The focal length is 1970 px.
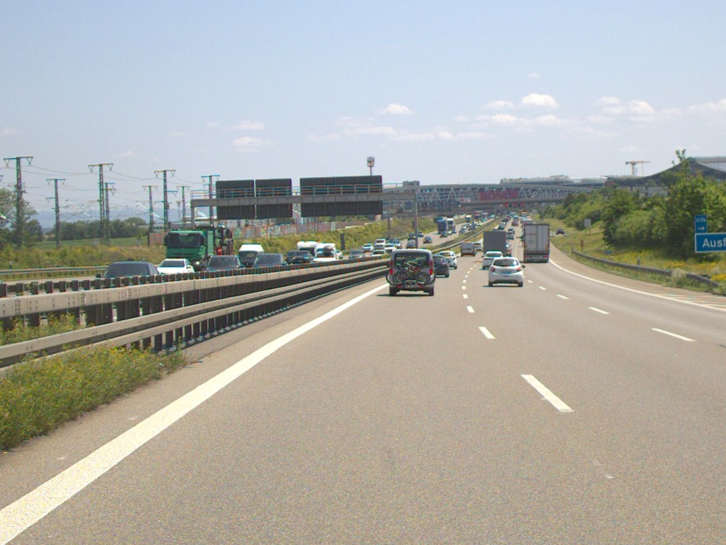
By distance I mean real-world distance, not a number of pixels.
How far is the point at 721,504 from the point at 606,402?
28.5 feet

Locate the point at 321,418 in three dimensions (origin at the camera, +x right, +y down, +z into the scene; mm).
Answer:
(-400, 1388, 18851)

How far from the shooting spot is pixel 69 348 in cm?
2067

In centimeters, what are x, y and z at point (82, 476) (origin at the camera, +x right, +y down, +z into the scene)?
(-194, 141, 1369)

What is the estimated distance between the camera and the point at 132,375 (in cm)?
2133

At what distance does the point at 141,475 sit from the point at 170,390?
8765mm

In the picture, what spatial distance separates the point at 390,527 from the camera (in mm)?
11248

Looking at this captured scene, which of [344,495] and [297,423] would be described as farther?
[297,423]

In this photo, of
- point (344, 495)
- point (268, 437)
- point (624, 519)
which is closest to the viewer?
point (624, 519)

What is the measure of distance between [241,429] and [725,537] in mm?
7184

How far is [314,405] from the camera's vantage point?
20606 millimetres

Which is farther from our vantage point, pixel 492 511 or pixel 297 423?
pixel 297 423

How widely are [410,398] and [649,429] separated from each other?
4.20 metres

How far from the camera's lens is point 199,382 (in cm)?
2381

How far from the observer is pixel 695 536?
11013 millimetres

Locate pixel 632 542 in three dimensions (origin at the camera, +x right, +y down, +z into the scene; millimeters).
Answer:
(1473, 1469, 10735)

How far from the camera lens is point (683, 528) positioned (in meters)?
11.3

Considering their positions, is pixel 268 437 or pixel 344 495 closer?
pixel 344 495

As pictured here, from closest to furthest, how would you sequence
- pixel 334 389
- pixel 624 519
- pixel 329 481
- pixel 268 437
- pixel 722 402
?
pixel 624 519 < pixel 329 481 < pixel 268 437 < pixel 722 402 < pixel 334 389

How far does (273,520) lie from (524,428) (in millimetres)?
6771

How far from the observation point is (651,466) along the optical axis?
1473 cm

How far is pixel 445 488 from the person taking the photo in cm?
1321

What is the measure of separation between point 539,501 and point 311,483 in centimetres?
172
